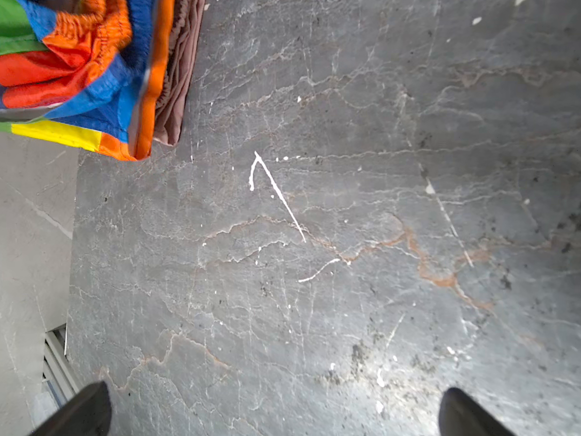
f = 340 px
Tell me the along-axis distance from the gripper's tips to the beige cloth @ x=193, y=3. Report lengths in centimeters.
25.5 cm.
Up or down, going by the wrist camera, to point the end effector at the beige cloth @ x=193, y=3?
Up.
For alignment with the beige cloth @ x=193, y=3, is a left correction of the hand required? Reply YES or NO.
YES.
